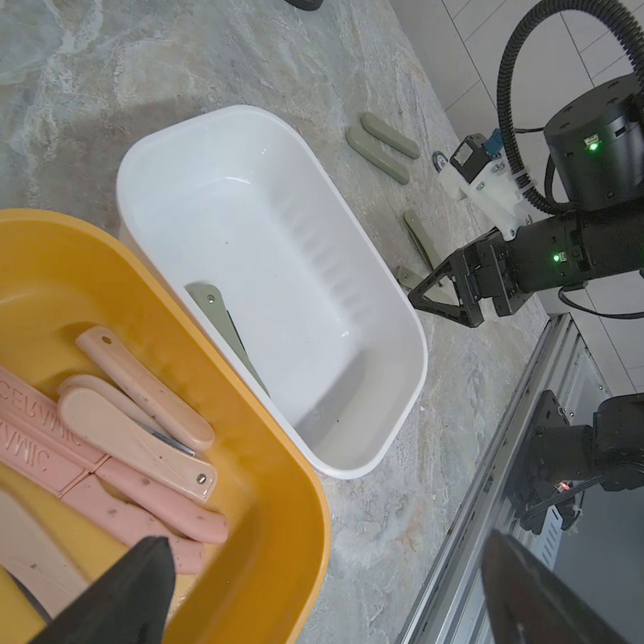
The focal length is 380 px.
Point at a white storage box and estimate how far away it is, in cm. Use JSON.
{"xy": [237, 217], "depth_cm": 31.5}
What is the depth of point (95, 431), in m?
0.205
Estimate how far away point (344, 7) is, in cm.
49.9
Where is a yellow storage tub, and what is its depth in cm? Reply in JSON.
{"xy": [4, 281], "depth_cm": 20.1}
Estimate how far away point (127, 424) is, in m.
0.213
